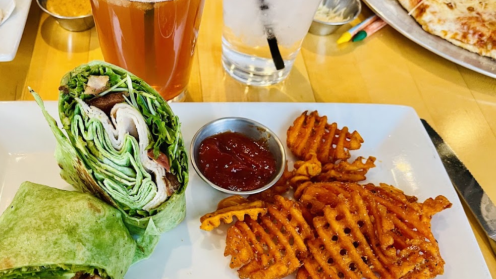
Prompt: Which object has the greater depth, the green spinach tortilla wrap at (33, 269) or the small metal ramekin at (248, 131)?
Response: the small metal ramekin

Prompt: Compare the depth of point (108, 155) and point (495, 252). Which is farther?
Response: point (495, 252)

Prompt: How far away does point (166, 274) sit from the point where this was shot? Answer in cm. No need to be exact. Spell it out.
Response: thirty-two centimetres

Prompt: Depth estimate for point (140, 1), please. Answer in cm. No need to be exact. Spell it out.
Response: thirty-three centimetres

